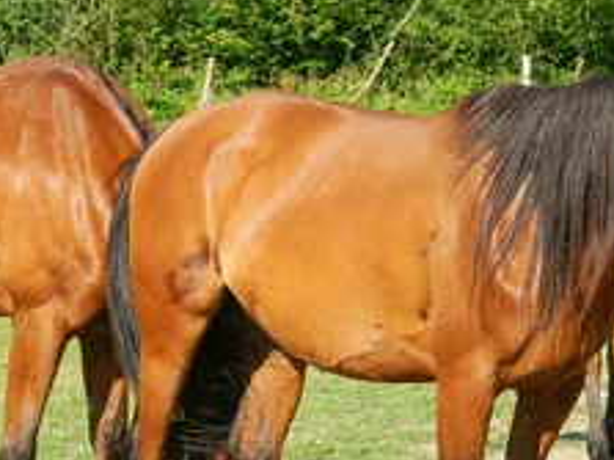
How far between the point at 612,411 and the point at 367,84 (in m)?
30.4

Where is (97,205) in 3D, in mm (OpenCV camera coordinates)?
(-746, -88, 6830)

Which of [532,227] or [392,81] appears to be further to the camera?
[392,81]

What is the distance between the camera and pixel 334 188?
6008 mm

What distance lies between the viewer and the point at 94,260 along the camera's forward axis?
6815mm

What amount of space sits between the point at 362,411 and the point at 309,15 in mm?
30722

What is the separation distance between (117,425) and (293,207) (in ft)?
4.94

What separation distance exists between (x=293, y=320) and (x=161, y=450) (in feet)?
2.48

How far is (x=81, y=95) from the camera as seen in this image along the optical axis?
23.5 ft

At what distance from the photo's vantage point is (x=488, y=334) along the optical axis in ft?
18.1

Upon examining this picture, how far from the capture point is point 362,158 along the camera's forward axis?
6025mm

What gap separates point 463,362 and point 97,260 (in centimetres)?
177

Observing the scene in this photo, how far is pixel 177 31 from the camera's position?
4147 centimetres

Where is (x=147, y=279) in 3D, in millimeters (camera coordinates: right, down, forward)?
(-528, 165, 6320)

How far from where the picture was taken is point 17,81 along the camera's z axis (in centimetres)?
728

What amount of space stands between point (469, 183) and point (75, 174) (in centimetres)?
180

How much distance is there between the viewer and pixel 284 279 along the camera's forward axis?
6.02 meters

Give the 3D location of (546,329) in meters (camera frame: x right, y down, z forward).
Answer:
(0.70, 0.29, 5.49)

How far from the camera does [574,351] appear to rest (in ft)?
18.2

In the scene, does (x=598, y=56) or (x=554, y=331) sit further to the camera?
(x=598, y=56)

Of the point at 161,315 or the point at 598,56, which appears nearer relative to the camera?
the point at 161,315
